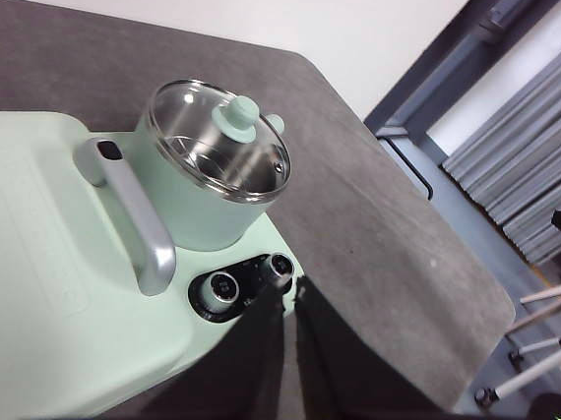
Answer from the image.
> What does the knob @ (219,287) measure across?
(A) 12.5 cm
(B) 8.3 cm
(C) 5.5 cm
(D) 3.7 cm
D
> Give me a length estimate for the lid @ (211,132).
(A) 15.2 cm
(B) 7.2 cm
A
